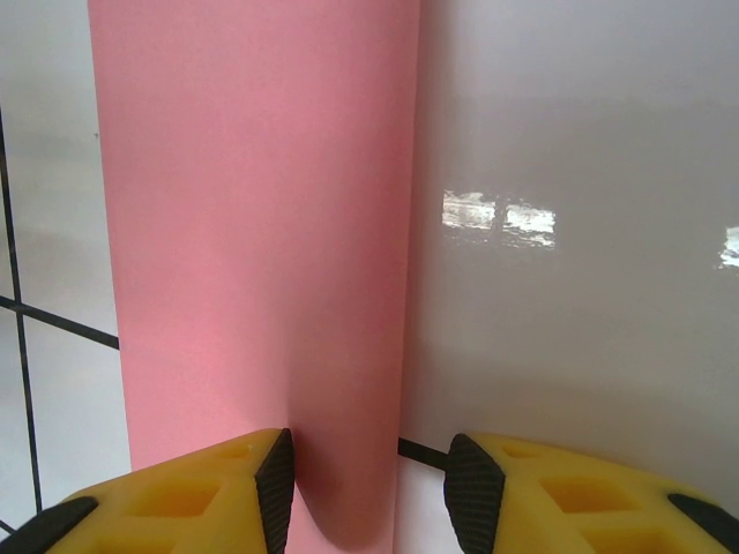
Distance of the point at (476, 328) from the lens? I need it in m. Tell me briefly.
Close to 0.079 metres.

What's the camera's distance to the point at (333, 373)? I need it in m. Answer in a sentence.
I'd say 0.088 metres.

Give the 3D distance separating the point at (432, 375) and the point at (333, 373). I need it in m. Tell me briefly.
Roughly 0.019 metres in a straight line.

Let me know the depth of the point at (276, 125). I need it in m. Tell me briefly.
Close to 0.084 metres.

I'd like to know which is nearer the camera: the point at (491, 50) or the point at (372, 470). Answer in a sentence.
The point at (491, 50) is nearer.

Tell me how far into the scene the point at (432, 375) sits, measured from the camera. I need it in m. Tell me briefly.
Approximately 0.085 metres.

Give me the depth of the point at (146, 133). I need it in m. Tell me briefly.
Roughly 0.101 metres from the viewpoint.

